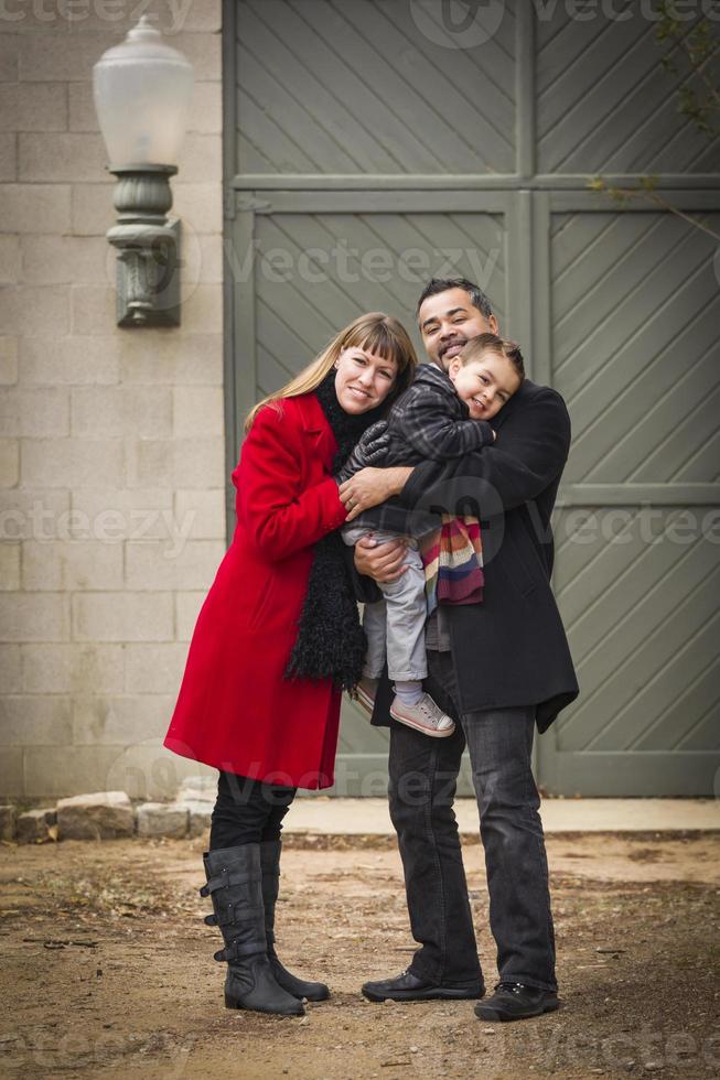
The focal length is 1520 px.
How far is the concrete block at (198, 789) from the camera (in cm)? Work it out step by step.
Endpoints: (176, 794), (216, 794)
Actual size ≈ 17.5 cm
Apparent size = 216 − 176 = 40 px
Distance = focal length × actual size / apparent size = 1520 × 17.5 / 40 = 665.0 cm
